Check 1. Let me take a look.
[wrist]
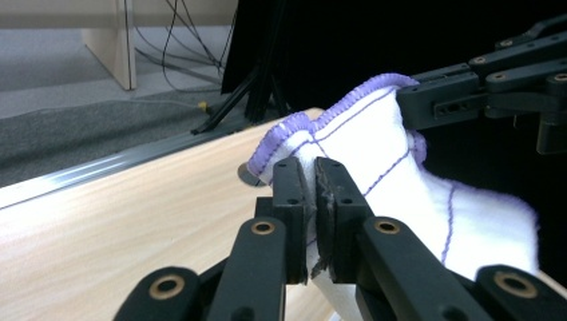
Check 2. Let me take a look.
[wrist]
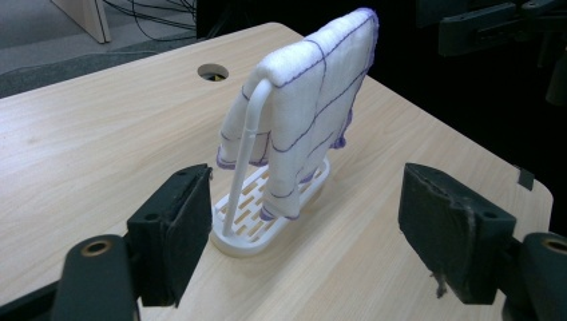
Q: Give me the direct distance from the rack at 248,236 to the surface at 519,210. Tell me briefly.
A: Straight line: 0.39 metres.
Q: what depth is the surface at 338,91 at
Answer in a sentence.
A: The surface at 338,91 sits about 0.22 metres away.
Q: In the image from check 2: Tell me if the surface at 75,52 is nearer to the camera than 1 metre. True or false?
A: False.
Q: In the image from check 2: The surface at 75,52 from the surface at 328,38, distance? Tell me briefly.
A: Somewhere around 1.59 metres.
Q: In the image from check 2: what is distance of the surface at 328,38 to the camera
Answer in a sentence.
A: It's about 0.18 metres away.
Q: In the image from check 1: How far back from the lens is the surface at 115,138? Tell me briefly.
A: Close to 1.20 metres.
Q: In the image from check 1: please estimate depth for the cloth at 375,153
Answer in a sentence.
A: That's 0.14 metres.
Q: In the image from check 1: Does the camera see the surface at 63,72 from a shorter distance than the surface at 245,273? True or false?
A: False.
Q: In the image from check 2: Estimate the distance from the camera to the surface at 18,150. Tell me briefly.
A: Estimated at 0.30 metres.
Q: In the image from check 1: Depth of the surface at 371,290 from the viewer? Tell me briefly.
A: Roughly 0.07 metres.
